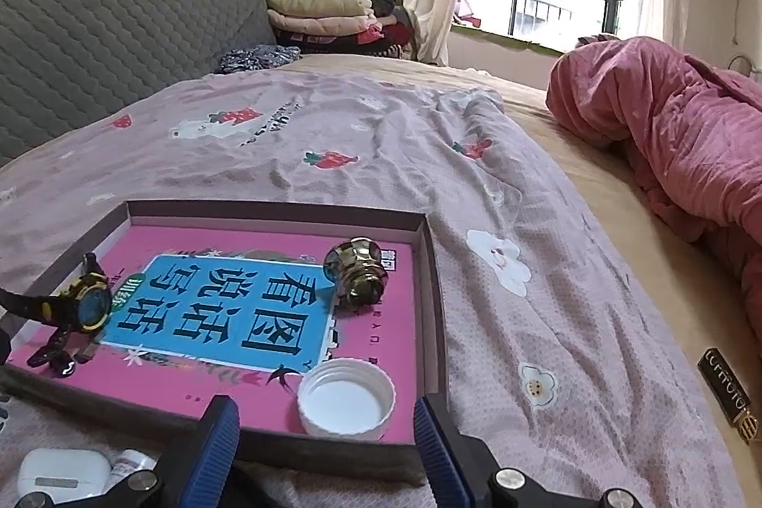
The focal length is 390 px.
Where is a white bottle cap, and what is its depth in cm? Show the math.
Pixel: (345, 398)
Endpoints: (297, 394), (394, 403)
Size in the image = √((394 − 297)² + (403 − 394)²) = 97 px
Real size ≈ 5.0 cm
Depth = focal length × real size ÷ size in the image = 390 × 5.0 ÷ 97 = 20.1 cm
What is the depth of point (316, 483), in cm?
18.4
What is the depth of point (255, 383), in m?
0.225
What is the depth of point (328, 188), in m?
0.439
